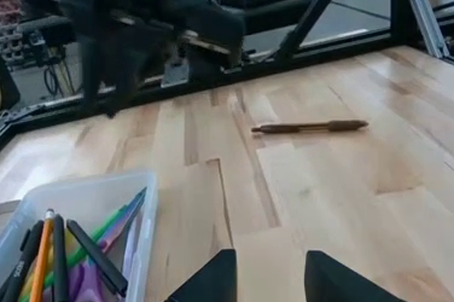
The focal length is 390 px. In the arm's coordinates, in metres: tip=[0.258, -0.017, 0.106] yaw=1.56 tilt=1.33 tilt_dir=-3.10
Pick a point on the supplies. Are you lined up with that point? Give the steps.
Supplies: pixel (58, 278)
Spot straight below the gripper: below the picture
Offset right in the picture ≈ -0.171 m
Offset up in the picture ≈ 0.133 m
Picture right, in the arm's axes = (cos(yaw), sin(yaw)) = (cos(1.56), sin(1.56)) = (0.011, 1.000)
Picture up, in the arm's axes = (-sin(yaw), cos(yaw)) = (-1.000, 0.011)
Move = offset right * picture right + offset up * picture up = -0.171 * (0.011, 1.000) + 0.133 * (-1.000, 0.011) = (-0.135, -0.170) m
New position = tip + move = (0.258, -0.017) + (-0.135, -0.170) = (0.123, -0.187) m
Length of the move = sqrt((-0.135)^2 + (-0.170)^2) = 0.217 m
Lined up (within 0.02 m)? 0.217 >= 0.02, so no
